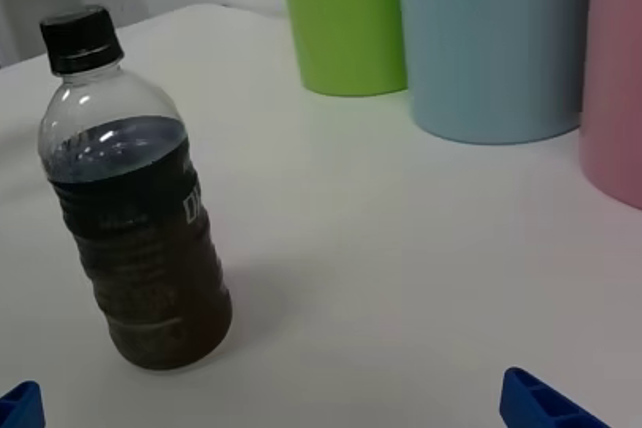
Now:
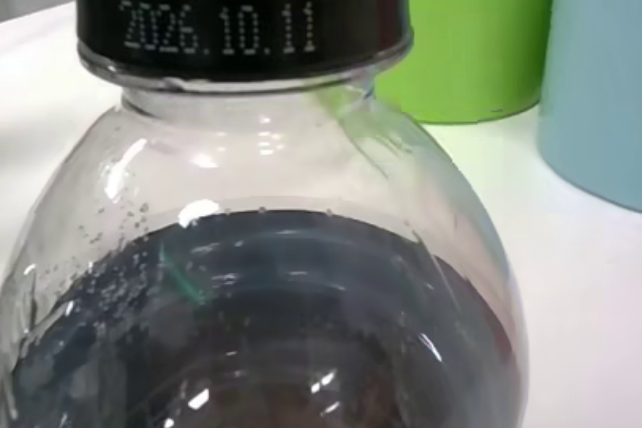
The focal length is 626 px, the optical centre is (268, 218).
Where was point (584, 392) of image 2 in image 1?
[368, 223]
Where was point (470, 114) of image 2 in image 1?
[375, 88]
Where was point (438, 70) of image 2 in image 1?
[349, 58]
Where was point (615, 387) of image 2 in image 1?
[386, 221]
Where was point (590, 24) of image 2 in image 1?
[411, 23]
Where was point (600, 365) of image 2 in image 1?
[383, 212]
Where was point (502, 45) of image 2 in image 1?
[388, 39]
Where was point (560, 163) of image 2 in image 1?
[415, 114]
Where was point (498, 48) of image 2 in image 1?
[387, 42]
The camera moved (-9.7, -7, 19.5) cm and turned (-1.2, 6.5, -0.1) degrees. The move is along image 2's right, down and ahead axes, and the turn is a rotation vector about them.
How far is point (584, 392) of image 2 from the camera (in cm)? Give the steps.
Same point in image 1: (368, 223)
Lens distortion: small
Without the rotation = (368, 223) rotated by (1.2, -6.5, 0.1) degrees = (296, 210)
Shift in x = 296 - 584 = -288 px
Pixels from centre = 296 - 268 = 28 px
Depth = (focal length · move right - pixels from centre · move ahead) / shift = (626 · (-9.7) - 28 · 19.5) / (-288) = (-6072.2 - 546) / (-288) = -6618.2 / (-288) = 23.0 cm
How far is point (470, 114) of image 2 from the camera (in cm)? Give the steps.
Same point in image 1: (375, 88)
Lens distortion: small
Without the rotation = (375, 88) rotated by (1.2, -6.5, 0.1) degrees = (304, 76)
Shift in x = 304 - 470 = -166 px
Pixels from centre = 304 - 268 = 36 px
Depth = (focal length · move right - pixels from centre · move ahead) / shift = (626 · (-9.7) - 36 · 19.5) / (-166) = (-6072.2 - 702) / (-166) = -6774.2 / (-166) = 40.8 cm
